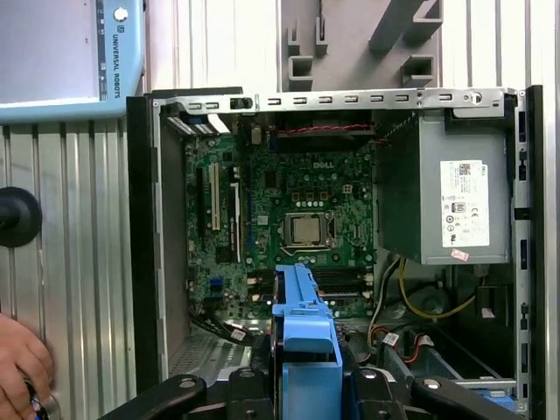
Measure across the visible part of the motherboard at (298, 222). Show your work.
Physical size ≈ 24.2 cm
Endpoints: (187, 225), (372, 221)
Apparent size = √((372 − 187)² + (225 − 221)²) = 185 px
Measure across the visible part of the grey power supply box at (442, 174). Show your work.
Physical size ≈ 13.8 cm
Endpoints: (441, 110), (445, 263)
Apparent size = √((445 − 441)² + (263 − 110)²) = 153 px
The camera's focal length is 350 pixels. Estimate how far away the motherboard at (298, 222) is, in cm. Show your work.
Distance = focal length × physical size / apparent size = 350 × 24.2 / 185 = 45.8 cm
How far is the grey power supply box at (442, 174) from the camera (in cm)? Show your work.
Distance = focal length × physical size / apparent size = 350 × 13.8 / 153 = 31.6 cm
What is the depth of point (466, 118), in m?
0.298
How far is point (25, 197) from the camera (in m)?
0.473
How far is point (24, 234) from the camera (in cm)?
47.4
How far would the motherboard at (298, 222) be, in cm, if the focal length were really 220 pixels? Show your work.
Distance = focal length × physical size / apparent size = 220 × 24.2 / 185 = 28.8 cm
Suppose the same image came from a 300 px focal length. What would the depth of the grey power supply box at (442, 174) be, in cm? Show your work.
Distance = focal length × physical size / apparent size = 300 × 13.8 / 153 = 27.1 cm
